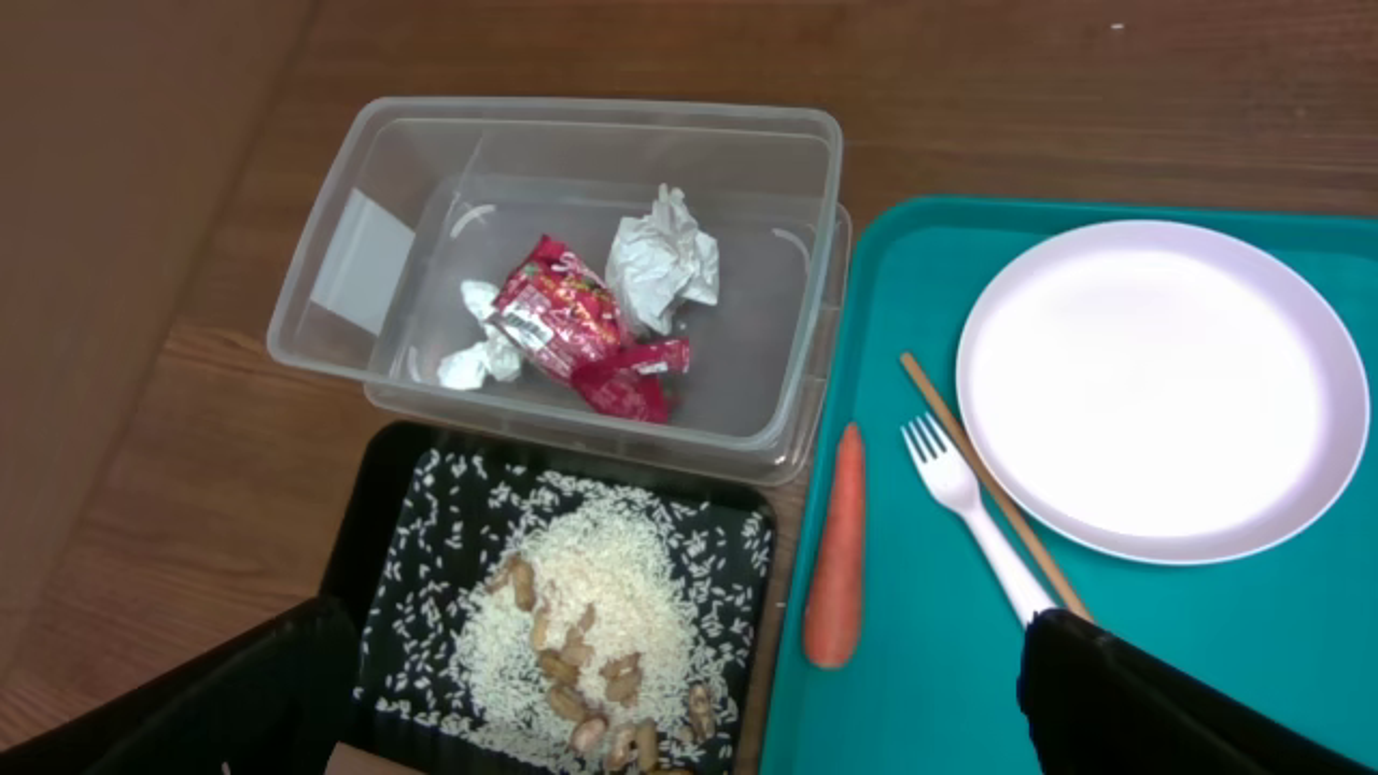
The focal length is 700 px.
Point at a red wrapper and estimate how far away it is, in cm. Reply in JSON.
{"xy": [556, 315], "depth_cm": 42.6}
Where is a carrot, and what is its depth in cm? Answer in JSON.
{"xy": [840, 569], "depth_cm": 36.7}
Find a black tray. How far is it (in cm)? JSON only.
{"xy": [380, 733], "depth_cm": 42.4}
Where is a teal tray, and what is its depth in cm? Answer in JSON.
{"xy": [1260, 623], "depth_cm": 33.2}
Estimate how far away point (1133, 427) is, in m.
0.37
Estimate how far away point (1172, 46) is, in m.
0.44
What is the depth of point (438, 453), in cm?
47.3
